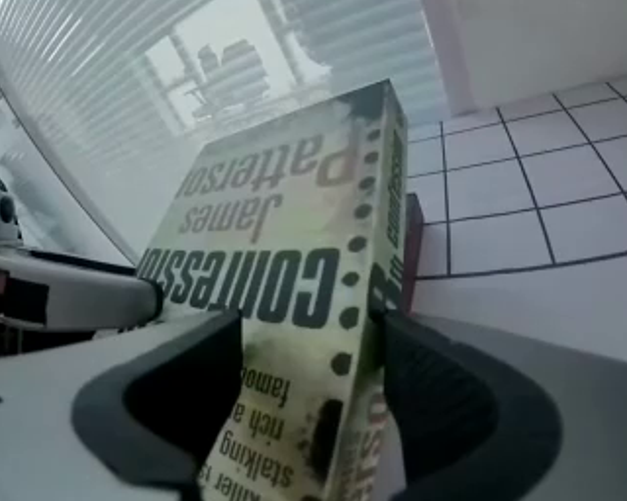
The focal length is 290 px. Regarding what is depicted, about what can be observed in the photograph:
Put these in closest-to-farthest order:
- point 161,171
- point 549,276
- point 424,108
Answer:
point 549,276, point 424,108, point 161,171

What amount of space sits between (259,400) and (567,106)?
1.170 ft

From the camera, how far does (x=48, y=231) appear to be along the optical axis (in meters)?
1.144

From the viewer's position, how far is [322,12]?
281 millimetres

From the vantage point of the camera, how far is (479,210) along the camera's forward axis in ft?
0.701

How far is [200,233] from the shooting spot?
14.1cm

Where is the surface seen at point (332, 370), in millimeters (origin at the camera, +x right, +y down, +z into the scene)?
(6, 38, 93)

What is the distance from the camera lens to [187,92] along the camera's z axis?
16.42 inches

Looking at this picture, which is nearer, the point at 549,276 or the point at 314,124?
the point at 314,124

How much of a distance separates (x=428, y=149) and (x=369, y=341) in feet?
0.844

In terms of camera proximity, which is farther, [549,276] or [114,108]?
[114,108]

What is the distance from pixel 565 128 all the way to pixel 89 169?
3.191ft

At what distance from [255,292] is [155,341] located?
48 mm

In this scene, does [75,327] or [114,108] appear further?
[114,108]

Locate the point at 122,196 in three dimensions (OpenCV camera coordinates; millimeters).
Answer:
(-514, -123, 706)

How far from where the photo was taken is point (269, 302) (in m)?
0.112

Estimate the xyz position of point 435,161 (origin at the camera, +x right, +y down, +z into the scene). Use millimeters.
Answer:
(123, -84, 272)

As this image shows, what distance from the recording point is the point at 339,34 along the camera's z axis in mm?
297

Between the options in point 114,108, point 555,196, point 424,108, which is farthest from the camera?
point 114,108

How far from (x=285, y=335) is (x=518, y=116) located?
0.313 m

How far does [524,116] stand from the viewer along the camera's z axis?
0.248m

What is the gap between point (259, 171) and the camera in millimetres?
136

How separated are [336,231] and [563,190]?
196 millimetres
